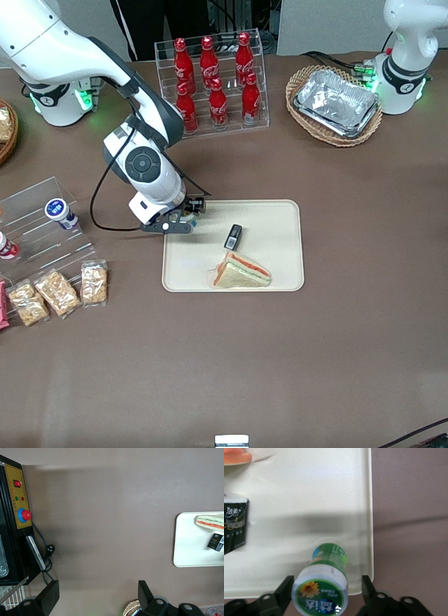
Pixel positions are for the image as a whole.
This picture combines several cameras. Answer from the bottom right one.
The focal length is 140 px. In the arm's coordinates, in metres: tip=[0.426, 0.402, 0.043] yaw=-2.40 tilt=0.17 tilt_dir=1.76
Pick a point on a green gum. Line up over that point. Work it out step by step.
Green gum: pixel (325, 577)
Where the gripper would land: (329, 578)
Error right in the image ≈ 0.003 m
Error up in the image ≈ 0.023 m
Image right, in the arm's axes = (cos(yaw), sin(yaw)) = (cos(-2.40), sin(-2.40)) = (-0.737, -0.675)
Image up, in the arm's axes = (-sin(yaw), cos(yaw)) = (0.675, -0.737)
Move = error right × image right + error up × image up = 0.003 × (-0.737, -0.675) + 0.023 × (0.675, -0.737) = (0.013, -0.019) m
New position = tip + move = (0.426, 0.402) + (0.013, -0.019) = (0.439, 0.383) m
Distance to move = √(0.013² + (-0.019)²) = 0.023 m
Lined up before moving (within 0.02 m)? 0.023 ≥ 0.02, so no
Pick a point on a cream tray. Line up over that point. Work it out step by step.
Cream tray: pixel (311, 490)
Where the gripper would land: (329, 578)
Error right in the image ≈ -0.027 m
Error up in the image ≈ 0.099 m
Image right, in the arm's axes = (cos(yaw), sin(yaw)) = (cos(-2.40), sin(-2.40)) = (-0.737, -0.675)
Image up, in the arm's axes = (-sin(yaw), cos(yaw)) = (0.675, -0.737)
Move = error right × image right + error up × image up = -0.027 × (-0.737, -0.675) + 0.099 × (0.675, -0.737) = (0.087, -0.055) m
New position = tip + move = (0.426, 0.402) + (0.087, -0.055) = (0.513, 0.347) m
Distance to move = √(0.087² + (-0.055)²) = 0.103 m
Lined up before moving (within 0.02 m)? 0.103 ≥ 0.02, so no
